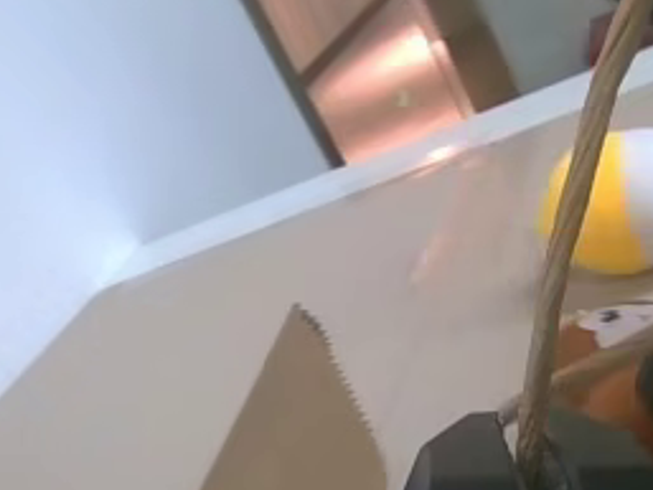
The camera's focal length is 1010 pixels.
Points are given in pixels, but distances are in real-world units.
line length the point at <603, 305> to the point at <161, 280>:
50.7 centimeters.
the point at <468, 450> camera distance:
8.0 centimeters.
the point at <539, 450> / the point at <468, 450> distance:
0.6 centimeters.
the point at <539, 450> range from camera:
7.8 centimeters.
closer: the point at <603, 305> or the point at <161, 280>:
The point at <603, 305>.
